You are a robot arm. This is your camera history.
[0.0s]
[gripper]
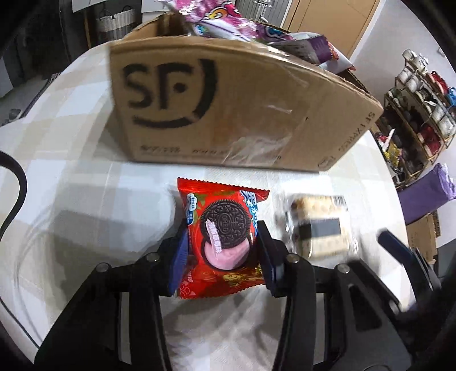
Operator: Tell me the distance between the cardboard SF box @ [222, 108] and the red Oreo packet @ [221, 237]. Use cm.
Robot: 8
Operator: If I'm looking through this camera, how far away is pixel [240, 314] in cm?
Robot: 10
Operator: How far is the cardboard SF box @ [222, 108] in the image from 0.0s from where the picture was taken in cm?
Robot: 10
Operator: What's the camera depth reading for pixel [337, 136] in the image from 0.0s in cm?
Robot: 12
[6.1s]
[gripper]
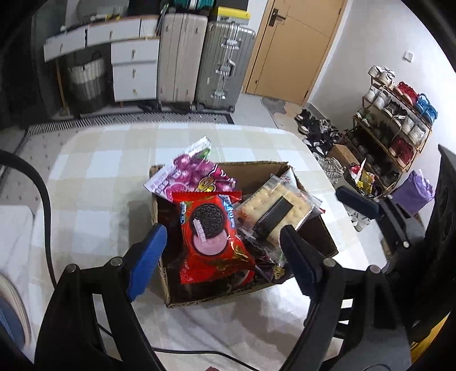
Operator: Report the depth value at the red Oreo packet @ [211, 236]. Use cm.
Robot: 15
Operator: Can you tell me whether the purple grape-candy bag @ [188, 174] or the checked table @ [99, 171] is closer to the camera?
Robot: purple grape-candy bag
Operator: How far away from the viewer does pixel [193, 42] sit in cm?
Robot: 105
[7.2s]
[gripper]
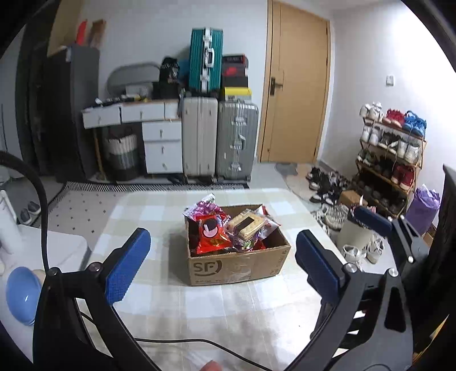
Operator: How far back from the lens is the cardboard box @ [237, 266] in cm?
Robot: 33
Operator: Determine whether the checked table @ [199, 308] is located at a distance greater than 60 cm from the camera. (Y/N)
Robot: N
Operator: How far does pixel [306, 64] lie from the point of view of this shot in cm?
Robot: 185
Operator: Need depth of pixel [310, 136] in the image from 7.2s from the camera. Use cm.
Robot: 235
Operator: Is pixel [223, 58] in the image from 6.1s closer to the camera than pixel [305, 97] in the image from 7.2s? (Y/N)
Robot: Y
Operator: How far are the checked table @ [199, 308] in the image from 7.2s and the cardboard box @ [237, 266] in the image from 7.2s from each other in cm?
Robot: 13
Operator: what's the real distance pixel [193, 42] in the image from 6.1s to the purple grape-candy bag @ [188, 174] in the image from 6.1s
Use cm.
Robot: 141
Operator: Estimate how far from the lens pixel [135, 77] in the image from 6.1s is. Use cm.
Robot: 116
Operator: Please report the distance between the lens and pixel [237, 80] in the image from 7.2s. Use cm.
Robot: 163
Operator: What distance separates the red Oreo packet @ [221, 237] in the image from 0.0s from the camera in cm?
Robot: 10
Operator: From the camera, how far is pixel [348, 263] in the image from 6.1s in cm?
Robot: 26
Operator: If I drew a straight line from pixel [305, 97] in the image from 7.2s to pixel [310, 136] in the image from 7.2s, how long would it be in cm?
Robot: 60
